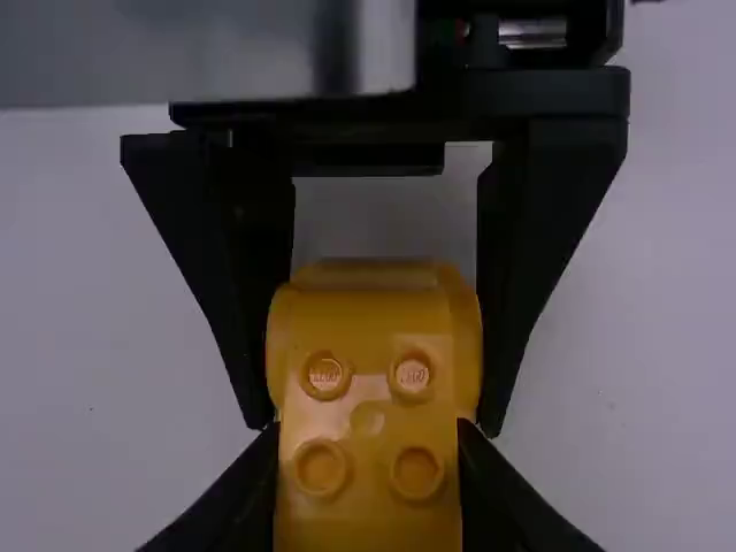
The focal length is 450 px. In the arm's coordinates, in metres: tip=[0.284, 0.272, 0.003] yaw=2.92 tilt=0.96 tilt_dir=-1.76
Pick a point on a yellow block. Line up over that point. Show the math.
Yellow block: at (374, 342)
Going straight down, the gripper lands at: (372, 446)
Gap right in the picture ≈ 0.002 m
Gap up in the picture ≈ 0.016 m
Picture right, in the arm's axes = (cos(yaw), sin(yaw)) = (cos(2.92), sin(2.92)) = (-0.976, 0.220)
Picture up, in the arm's axes = (-sin(yaw), cos(yaw)) = (-0.220, -0.976)
Move = gap right × picture right + gap up × picture up = 0.002 × (-0.976, 0.220) + 0.016 × (-0.220, -0.976) = (-0.005, -0.015) m
New position = tip + move = (0.284, 0.272) + (-0.005, -0.015) = (0.279, 0.257) m
Length of the move = √((-0.005)² + (-0.015)²) = 0.016 m
Lined up before the move (within 0.02 m)? 0.016 < 0.02, so yes
